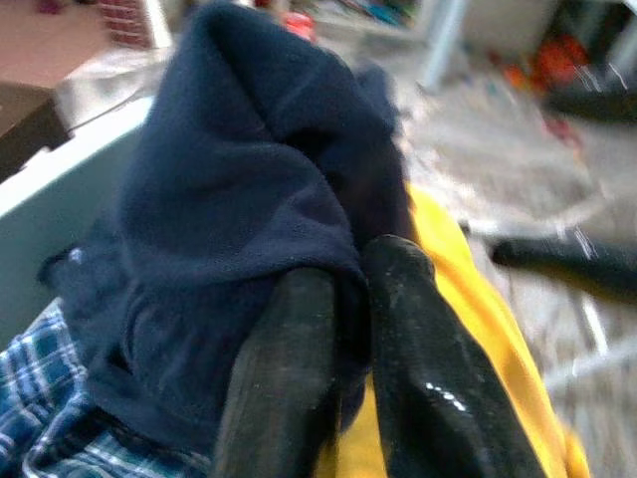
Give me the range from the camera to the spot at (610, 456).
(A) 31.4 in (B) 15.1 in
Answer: (A) 31.4 in
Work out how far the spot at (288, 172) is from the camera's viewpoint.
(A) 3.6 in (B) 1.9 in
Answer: (A) 3.6 in
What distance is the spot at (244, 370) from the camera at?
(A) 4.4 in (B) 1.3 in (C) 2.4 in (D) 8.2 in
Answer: (C) 2.4 in
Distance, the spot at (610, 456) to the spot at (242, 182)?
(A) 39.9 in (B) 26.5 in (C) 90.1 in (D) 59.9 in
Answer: (A) 39.9 in
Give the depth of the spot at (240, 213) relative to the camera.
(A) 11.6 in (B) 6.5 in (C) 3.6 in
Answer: (C) 3.6 in
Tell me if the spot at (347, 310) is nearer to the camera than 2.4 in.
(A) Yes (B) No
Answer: (B) No
